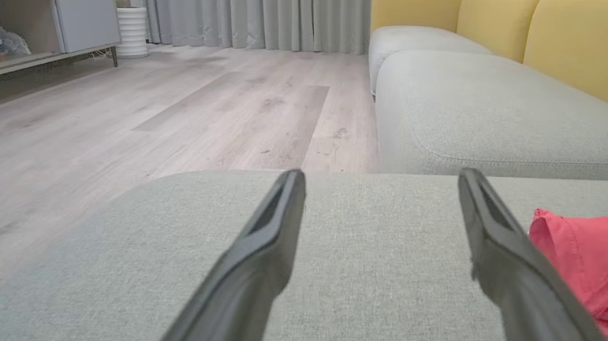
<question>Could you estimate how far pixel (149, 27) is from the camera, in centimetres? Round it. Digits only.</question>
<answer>380</answer>
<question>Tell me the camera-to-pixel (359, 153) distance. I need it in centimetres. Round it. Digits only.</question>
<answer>142</answer>
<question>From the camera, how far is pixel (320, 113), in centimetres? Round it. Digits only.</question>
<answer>189</answer>
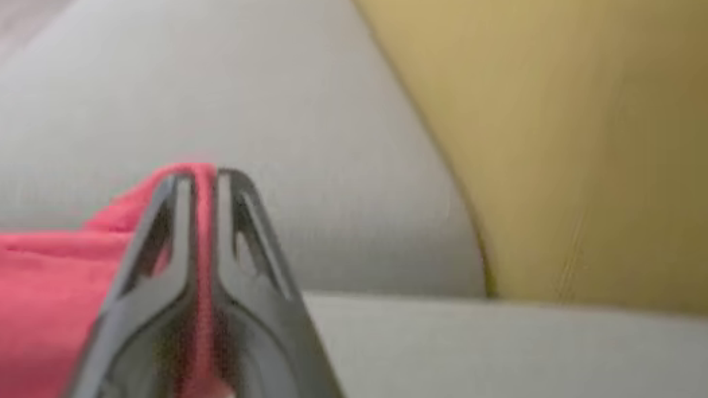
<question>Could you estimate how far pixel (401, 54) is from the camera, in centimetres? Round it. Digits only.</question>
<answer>99</answer>
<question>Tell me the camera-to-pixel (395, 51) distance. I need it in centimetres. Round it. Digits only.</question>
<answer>103</answer>
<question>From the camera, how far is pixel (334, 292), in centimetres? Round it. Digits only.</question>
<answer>55</answer>
